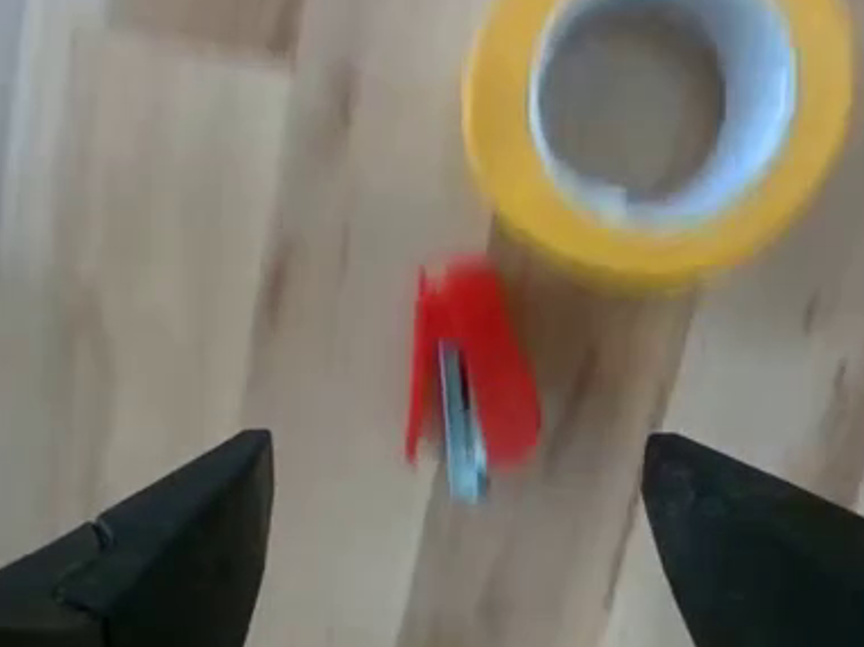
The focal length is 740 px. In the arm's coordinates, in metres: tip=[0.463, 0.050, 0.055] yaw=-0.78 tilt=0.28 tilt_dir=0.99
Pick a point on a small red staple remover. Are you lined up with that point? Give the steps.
Small red staple remover: pixel (471, 381)
Spot straight below the gripper: (458, 438)
Error right in the image ≈ 0.001 m
Error up in the image ≈ 0.011 m
Image right, in the arm's axes = (cos(yaw), sin(yaw)) = (cos(-0.78), sin(-0.78)) = (0.711, -0.703)
Image up, in the arm's axes = (-sin(yaw), cos(yaw)) = (0.703, 0.711)
Move = error right × image right + error up × image up = 0.001 × (0.711, -0.703) + 0.011 × (0.703, 0.711) = (0.008, 0.007) m
Target = tip + move = (0.463, 0.050) + (0.008, 0.007) = (0.471, 0.057) m
Length of the move = √(0.008² + 0.007²) = 0.011 m
Lined up (within 0.02 m)? 0.011 < 0.02, so yes
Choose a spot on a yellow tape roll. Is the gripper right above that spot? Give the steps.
Yellow tape roll: pixel (661, 102)
Spot straight below the gripper: (458, 438)
Error right in the image ≈ 0.039 m
Error up in the image ≈ 0.065 m
Image right, in the arm's axes = (cos(yaw), sin(yaw)) = (cos(-0.78), sin(-0.78)) = (0.711, -0.703)
Image up, in the arm's axes = (-sin(yaw), cos(yaw)) = (0.703, 0.711)
Move = error right × image right + error up × image up = 0.039 × (0.711, -0.703) + 0.065 × (0.703, 0.711) = (0.073, 0.019) m
Target = tip + move = (0.463, 0.050) + (0.073, 0.019) = (0.536, 0.069) m
Length of the move = √(0.073² + 0.019²) = 0.075 m
Lined up (within 0.02 m)? 0.075 ≥ 0.02, so no
